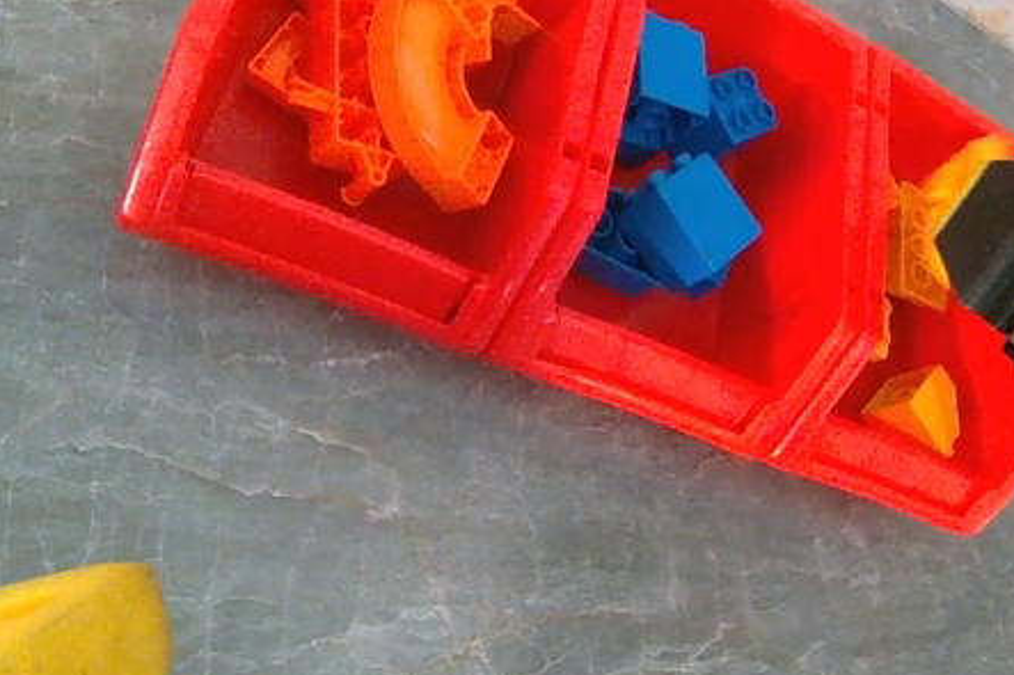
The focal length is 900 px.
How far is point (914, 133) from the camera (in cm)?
42.3
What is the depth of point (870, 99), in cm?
37.6
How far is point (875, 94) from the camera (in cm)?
37.7
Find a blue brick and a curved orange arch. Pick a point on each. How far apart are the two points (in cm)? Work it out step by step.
Blue brick: at (685, 223), depth ≈ 33.1 cm
Curved orange arch: at (447, 5), depth ≈ 30.2 cm
Offset across the image ≈ 11.0 cm
Depth offset = 33.1 - 30.2 = 2.9 cm
Straight-line distance = sqrt(offset across the image^2 + depth offset^2) = sqrt(11.0^2 + 2.9^2) = 11.4 cm
